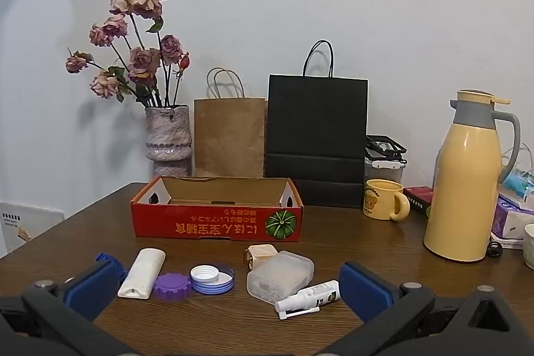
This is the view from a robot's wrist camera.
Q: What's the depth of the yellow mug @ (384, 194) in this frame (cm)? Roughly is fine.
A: 73 cm
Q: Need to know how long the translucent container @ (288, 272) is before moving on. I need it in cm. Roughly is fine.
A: 10 cm
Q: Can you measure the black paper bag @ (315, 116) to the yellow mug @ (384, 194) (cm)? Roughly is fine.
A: 25 cm
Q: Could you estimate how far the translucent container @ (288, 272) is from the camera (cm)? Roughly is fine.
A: 45 cm
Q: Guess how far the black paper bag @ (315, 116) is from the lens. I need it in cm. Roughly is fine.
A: 81 cm
